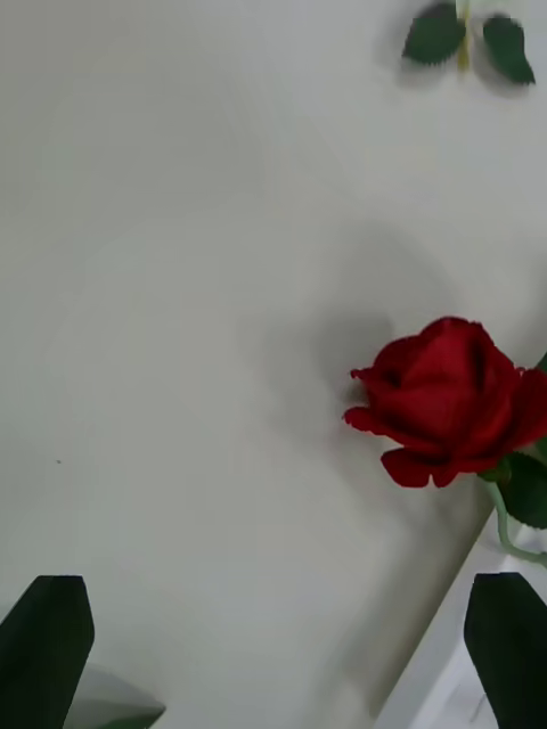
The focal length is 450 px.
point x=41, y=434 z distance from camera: 21.4 cm
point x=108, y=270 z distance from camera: 21.5 cm
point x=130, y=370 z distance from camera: 22.1 cm
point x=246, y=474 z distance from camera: 23.8 cm
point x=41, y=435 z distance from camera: 21.4 cm
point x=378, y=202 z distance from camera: 24.4 cm
